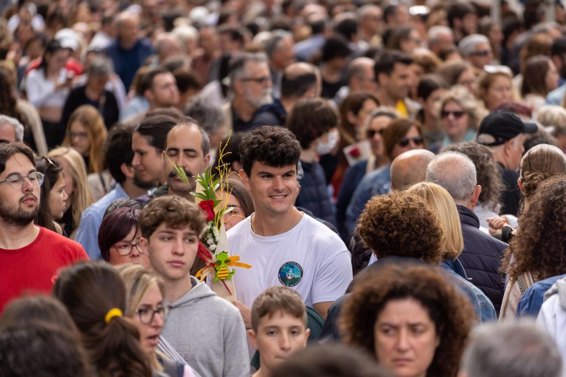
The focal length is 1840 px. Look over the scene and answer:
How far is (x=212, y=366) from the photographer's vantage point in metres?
9.02

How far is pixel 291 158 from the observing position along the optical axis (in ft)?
35.3

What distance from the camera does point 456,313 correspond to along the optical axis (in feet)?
24.2

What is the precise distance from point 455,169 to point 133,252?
84.9 inches

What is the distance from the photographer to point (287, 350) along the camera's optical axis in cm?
857

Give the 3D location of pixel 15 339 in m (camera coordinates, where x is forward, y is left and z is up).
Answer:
(5.79, 0.84, -0.47)

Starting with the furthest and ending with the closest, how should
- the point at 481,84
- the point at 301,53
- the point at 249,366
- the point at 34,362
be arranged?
the point at 301,53, the point at 481,84, the point at 249,366, the point at 34,362

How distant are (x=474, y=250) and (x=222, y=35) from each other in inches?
753

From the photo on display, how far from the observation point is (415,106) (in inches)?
861

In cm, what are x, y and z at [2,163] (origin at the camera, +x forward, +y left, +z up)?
(1036, 158, 14)

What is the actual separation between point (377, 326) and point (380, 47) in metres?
21.3

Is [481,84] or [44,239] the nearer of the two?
[44,239]

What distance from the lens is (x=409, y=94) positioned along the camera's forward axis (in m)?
23.1

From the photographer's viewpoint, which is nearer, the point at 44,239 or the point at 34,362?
the point at 34,362

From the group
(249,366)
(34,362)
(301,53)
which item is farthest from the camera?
(301,53)

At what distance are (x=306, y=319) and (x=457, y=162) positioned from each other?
10.0 feet

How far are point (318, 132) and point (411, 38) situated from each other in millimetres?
11588

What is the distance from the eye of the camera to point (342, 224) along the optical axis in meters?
17.3

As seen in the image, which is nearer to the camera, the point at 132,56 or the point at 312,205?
the point at 312,205

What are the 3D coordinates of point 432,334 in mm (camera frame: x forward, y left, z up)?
(7262, -589, -574)

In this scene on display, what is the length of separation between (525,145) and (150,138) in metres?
3.45

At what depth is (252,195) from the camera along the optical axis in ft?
37.1

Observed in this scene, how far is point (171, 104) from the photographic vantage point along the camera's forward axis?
20266 mm
